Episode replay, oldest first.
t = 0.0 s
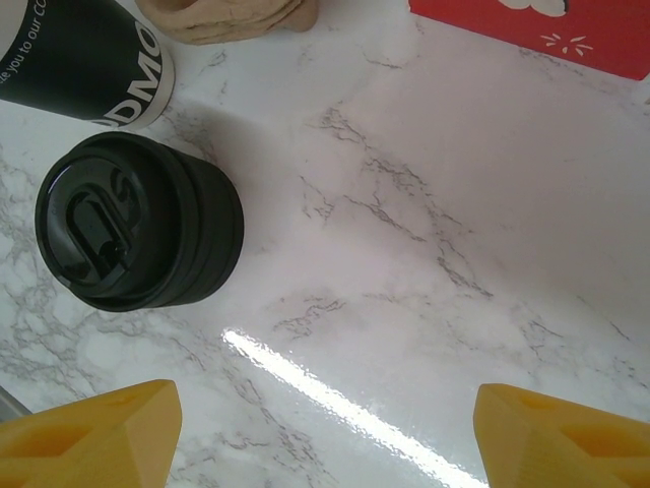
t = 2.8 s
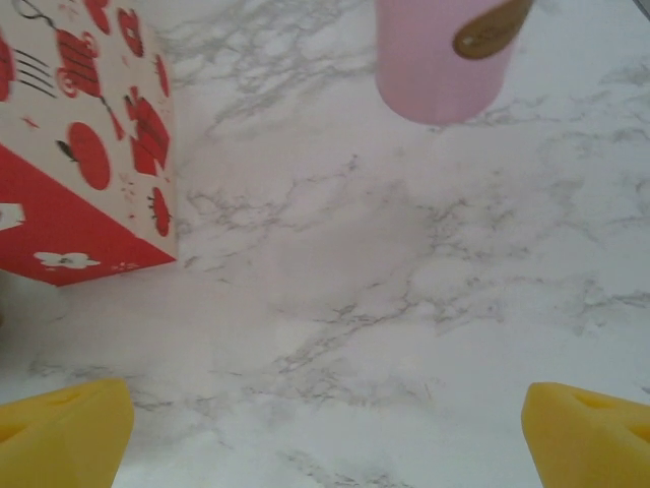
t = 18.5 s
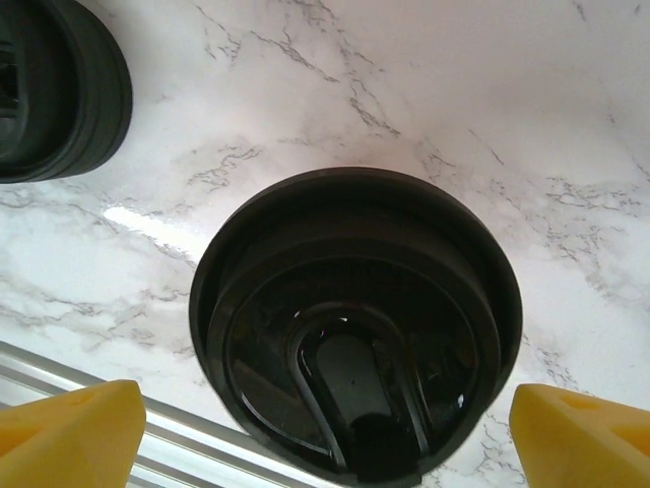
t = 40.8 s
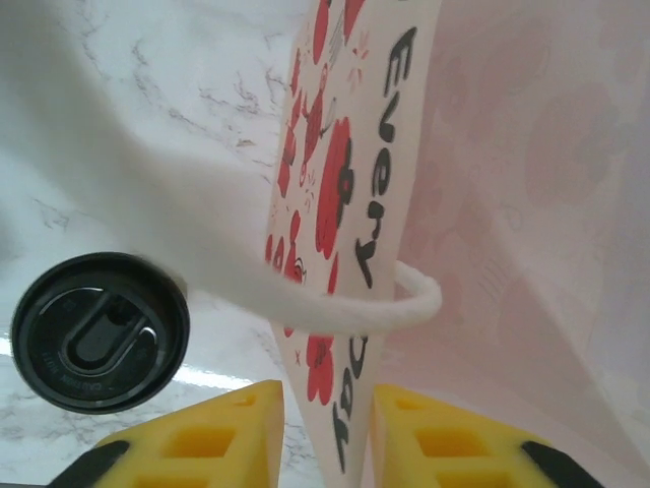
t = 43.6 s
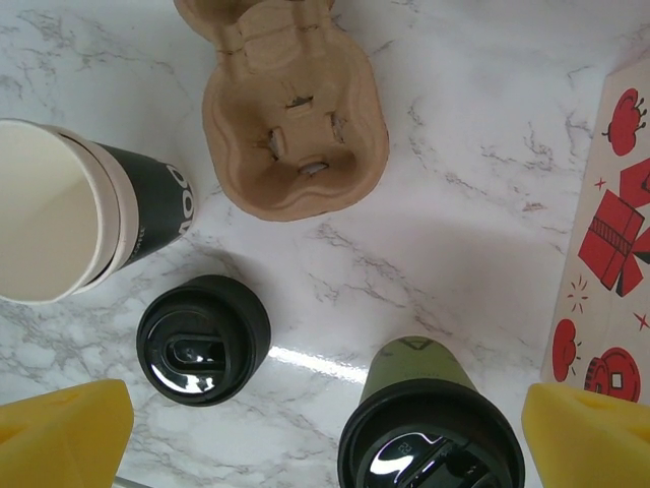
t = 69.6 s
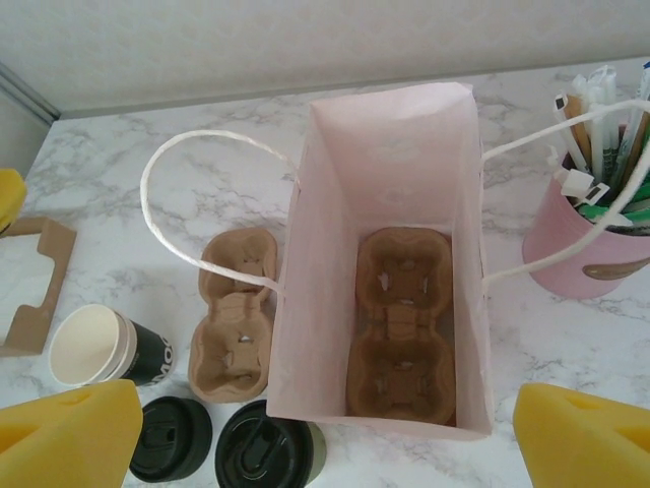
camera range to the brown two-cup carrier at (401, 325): 42.7 centimeters
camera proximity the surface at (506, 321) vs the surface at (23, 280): the surface at (506, 321)
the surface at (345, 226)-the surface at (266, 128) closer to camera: the surface at (345, 226)
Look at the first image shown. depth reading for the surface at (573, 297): 17.0 centimeters
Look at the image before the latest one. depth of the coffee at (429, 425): 17.8 centimeters
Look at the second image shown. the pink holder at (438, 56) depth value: 26.3 centimeters
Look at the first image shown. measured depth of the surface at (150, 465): 8.1 centimeters
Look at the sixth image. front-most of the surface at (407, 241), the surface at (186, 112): the surface at (407, 241)
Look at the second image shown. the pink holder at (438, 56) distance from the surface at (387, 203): 10.7 centimeters
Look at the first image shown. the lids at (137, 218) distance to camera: 17.7 centimeters
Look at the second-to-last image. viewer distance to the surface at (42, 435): 6.7 centimeters
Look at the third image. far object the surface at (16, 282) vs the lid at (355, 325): the surface at (16, 282)
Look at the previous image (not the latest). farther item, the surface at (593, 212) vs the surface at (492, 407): the surface at (593, 212)
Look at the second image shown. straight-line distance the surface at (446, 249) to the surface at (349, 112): 14.6 centimeters
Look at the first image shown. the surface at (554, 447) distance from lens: 6.3 centimeters
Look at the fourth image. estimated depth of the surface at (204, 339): 33.9 centimeters
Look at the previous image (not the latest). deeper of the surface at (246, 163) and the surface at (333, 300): the surface at (333, 300)
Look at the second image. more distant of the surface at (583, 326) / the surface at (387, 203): the surface at (387, 203)
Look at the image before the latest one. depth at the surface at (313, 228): 29.6 centimeters
